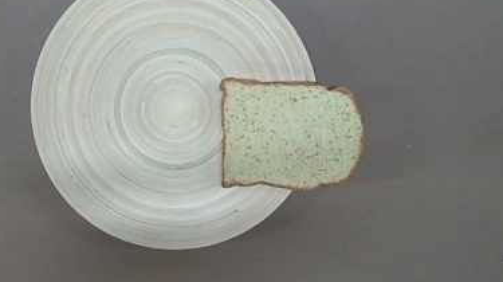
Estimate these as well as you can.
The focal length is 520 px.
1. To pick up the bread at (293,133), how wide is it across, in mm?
135
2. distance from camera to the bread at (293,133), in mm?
520
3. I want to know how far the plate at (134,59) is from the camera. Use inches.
21.7
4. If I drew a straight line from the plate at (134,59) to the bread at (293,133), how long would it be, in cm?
18.1
